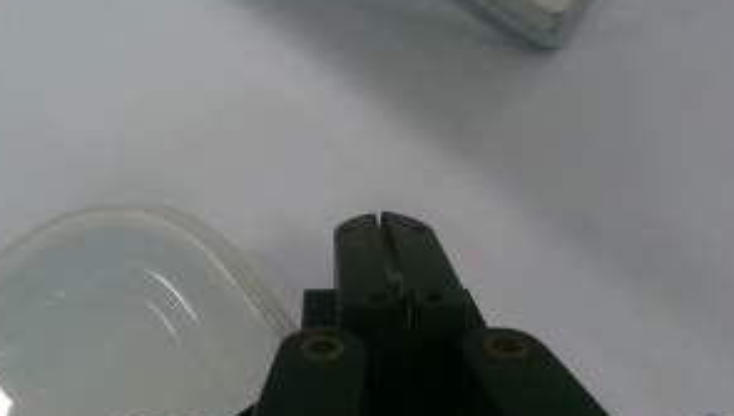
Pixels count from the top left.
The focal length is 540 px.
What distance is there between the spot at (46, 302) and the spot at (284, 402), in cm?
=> 13.0 cm.
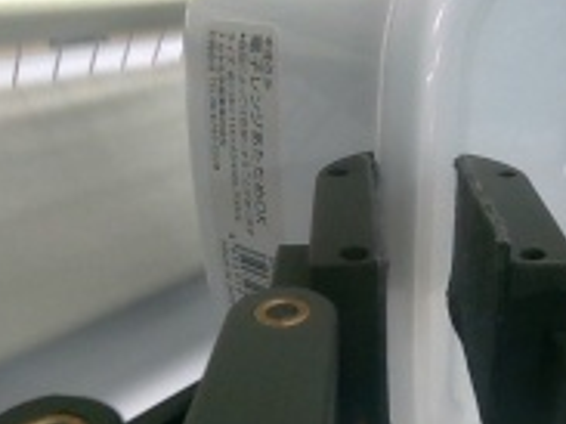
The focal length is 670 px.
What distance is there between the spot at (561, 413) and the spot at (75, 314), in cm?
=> 29.7 cm.
